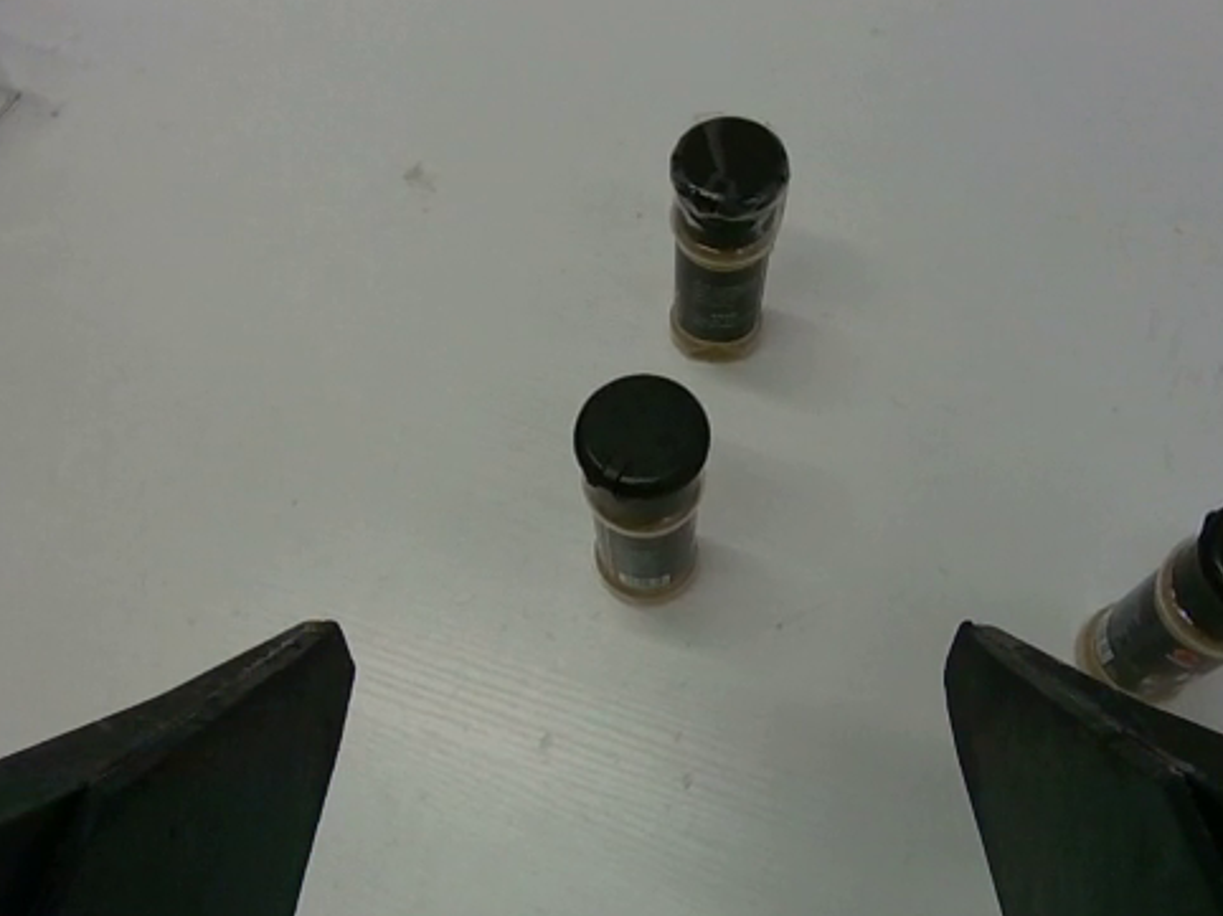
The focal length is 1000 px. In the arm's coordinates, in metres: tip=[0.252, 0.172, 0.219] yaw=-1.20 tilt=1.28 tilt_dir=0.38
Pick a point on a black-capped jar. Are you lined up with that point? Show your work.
Black-capped jar: pixel (640, 437)
Spot straight below the gripper: (663, 822)
Error right in the picture: about -0.004 m
Error up in the picture: about 0.097 m
Picture right, in the arm's axes = (cos(yaw), sin(yaw)) = (cos(-1.20), sin(-1.20)) = (0.362, -0.932)
Picture up, in the arm's axes = (-sin(yaw), cos(yaw)) = (0.932, 0.362)
Move = error right * picture right + error up * picture up = -0.004 * (0.362, -0.932) + 0.097 * (0.932, 0.362) = (0.089, 0.039) m
Target = tip + move = (0.252, 0.172) + (0.089, 0.039) = (0.341, 0.211) m
Distance to move = sqrt(0.089^2 + 0.039^2) = 0.097 m
Lined up (within 0.02 m)? 0.097 >= 0.02, so no
